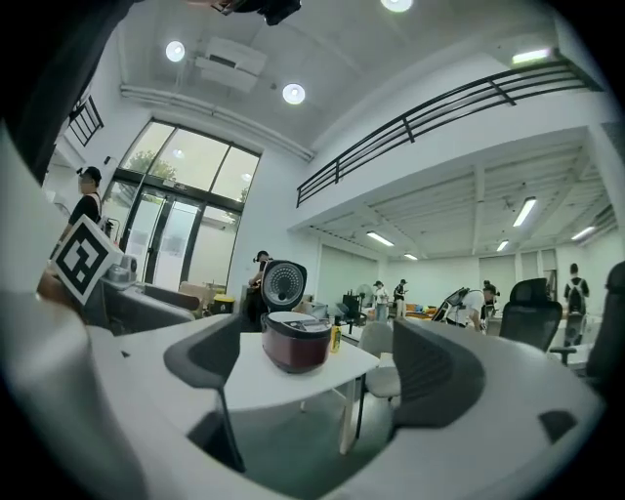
Question: how far away is the spot at pixel (392,202) from the camera in this shot
Answer: About 8.0 ft.

Question: Depth to the spot at pixel (437,193), please.
Answer: About 6.2 ft.

Question: Distance of the spot at pixel (357,173) from the lens?
Answer: About 7.0 ft.

Question: Does the spot at pixel (334,256) sit beyond the 40 ft mark from the camera? Return a boolean.
Answer: False

